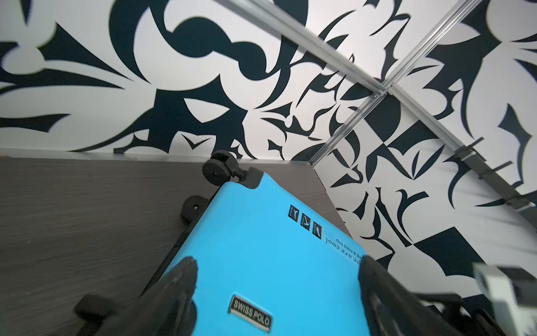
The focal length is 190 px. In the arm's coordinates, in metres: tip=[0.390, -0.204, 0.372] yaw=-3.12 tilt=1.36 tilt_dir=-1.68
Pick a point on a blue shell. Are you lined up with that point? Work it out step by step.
Blue shell: pixel (261, 247)
Spot straight below the gripper: below the picture
Error right in the picture ≈ 0.075 m
Error up in the picture ≈ 0.094 m
Picture right, in the arm's axes = (cos(yaw), sin(yaw)) = (cos(-3.12), sin(-3.12)) = (-1.000, -0.022)
Picture up, in the arm's axes = (-sin(yaw), cos(yaw)) = (0.022, -1.000)
Move = error right × picture right + error up × picture up = 0.075 × (-1.000, -0.022) + 0.094 × (0.022, -1.000) = (-0.073, -0.096) m
New position = tip + move = (0.390, -0.204) + (-0.073, -0.096) = (0.317, -0.300) m
Length of the move = √((-0.073)² + (-0.096)²) = 0.121 m
Lined up (within 0.02 m)? 0.121 ≥ 0.02, so no
